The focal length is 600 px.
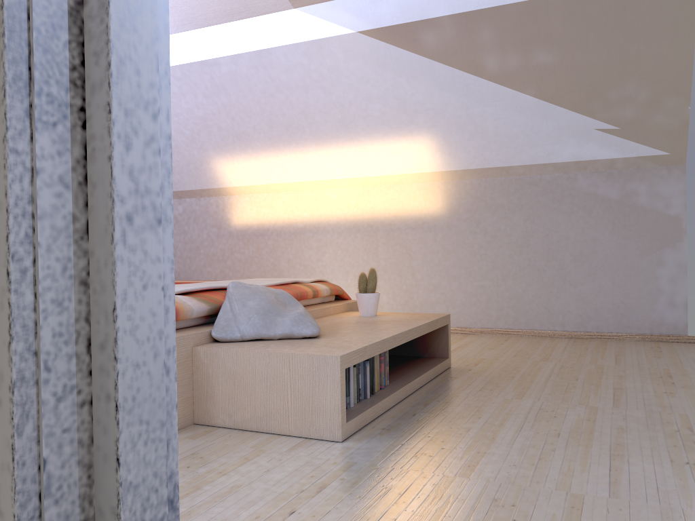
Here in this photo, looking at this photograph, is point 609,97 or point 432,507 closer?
point 432,507

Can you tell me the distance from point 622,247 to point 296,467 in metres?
3.37

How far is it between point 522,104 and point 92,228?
404 cm

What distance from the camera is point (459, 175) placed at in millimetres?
4809

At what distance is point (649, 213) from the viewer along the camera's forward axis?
4.28 m

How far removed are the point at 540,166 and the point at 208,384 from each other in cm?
319

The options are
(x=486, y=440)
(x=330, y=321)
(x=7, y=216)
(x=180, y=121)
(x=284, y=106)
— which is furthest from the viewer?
(x=180, y=121)

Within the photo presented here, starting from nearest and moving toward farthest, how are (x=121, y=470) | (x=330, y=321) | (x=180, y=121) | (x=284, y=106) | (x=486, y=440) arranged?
(x=121, y=470) → (x=486, y=440) → (x=330, y=321) → (x=284, y=106) → (x=180, y=121)

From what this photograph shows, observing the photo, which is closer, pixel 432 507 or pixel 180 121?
pixel 432 507

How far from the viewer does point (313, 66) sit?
4.49 m

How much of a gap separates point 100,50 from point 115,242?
0.19 m

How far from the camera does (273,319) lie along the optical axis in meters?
2.55

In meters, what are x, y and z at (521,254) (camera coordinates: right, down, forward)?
(1.34, -0.04, 4.65)

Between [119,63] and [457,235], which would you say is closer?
[119,63]

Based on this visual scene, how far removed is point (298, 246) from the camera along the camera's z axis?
5460 mm

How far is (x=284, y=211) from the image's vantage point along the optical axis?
5.52 m

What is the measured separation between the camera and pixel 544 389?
2872mm

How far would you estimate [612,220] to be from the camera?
4.38m

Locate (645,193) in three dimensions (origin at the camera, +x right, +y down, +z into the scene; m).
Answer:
(2.12, -0.48, 4.29)

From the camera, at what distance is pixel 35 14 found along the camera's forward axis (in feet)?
1.85

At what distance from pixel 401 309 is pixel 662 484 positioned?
340 cm

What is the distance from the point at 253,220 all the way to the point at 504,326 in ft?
8.13

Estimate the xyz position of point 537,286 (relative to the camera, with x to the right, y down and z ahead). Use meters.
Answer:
(1.45, 0.20, 4.60)
